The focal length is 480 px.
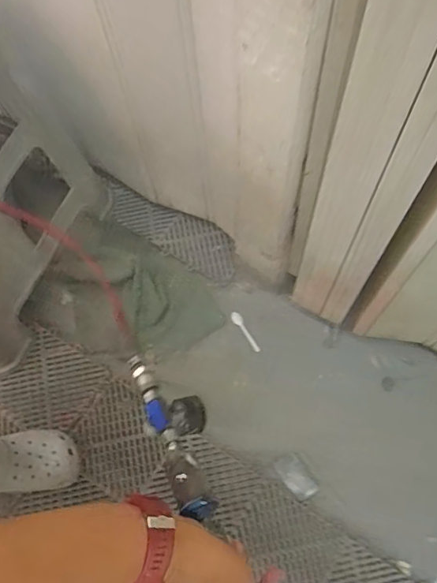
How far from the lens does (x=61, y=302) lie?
1139 millimetres

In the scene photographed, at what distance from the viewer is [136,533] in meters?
0.336

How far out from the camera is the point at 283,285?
110.3cm

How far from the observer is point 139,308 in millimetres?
1106

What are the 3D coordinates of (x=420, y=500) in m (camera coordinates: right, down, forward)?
(0.411, 0.425, 0.915)

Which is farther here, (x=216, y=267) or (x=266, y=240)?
(x=216, y=267)

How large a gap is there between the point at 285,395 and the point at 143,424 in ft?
1.050

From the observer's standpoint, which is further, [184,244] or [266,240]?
[184,244]

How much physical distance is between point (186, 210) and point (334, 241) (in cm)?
43.8

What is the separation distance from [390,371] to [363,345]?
0.084 metres

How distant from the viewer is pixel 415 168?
0.584 metres

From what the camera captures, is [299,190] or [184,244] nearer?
[299,190]

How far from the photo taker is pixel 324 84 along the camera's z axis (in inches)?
23.50

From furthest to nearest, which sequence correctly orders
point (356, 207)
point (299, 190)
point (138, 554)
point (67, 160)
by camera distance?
point (67, 160) > point (299, 190) > point (356, 207) > point (138, 554)

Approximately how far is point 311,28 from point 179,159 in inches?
18.67

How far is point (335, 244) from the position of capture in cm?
77.9

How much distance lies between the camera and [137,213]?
120.1 centimetres

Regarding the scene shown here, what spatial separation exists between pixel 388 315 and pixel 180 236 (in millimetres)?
512

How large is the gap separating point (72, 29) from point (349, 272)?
22.75 inches

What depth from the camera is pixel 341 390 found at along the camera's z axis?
3.426 feet

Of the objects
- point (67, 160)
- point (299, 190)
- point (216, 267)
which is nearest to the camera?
point (299, 190)

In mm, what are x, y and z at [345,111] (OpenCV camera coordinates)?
(158, -219, 602)

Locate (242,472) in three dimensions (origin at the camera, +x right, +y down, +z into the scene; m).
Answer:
(0.050, 0.375, 0.955)
